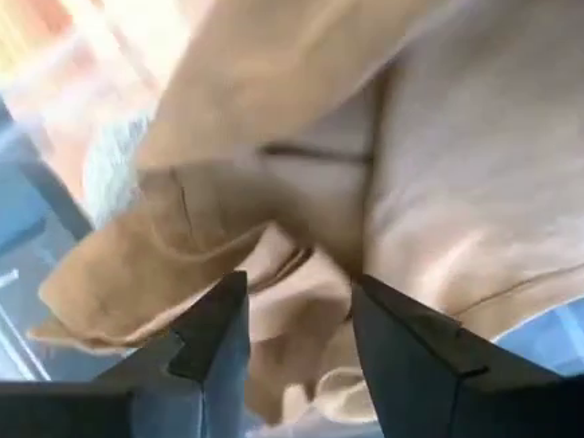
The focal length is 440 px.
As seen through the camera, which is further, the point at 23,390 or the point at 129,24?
the point at 129,24

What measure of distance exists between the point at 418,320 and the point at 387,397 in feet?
0.064

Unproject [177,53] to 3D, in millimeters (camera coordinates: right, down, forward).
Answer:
(-66, -96, 246)

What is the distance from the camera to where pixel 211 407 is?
62mm

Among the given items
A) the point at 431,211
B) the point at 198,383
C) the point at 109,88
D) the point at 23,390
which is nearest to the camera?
the point at 23,390

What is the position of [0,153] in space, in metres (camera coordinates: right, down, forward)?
(-0.211, -0.047, 0.297)

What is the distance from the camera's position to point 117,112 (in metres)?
0.266

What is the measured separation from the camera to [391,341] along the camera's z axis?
0.083m

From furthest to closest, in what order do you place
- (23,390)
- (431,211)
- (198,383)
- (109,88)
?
(109,88)
(431,211)
(198,383)
(23,390)

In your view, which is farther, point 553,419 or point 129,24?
point 129,24

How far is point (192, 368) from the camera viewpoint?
6.0 cm

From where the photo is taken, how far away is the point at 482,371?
0.063 m

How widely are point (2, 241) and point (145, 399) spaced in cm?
36.7

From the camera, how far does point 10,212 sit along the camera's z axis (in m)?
0.316

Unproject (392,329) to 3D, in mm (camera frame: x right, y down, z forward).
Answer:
(18, 20, 81)

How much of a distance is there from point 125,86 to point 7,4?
0.090m

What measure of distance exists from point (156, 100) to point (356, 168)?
131 mm

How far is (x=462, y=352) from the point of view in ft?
0.223

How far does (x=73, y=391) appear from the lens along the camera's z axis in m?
0.033

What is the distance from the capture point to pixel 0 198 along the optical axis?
31.3 cm

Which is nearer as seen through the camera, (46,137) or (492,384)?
(492,384)
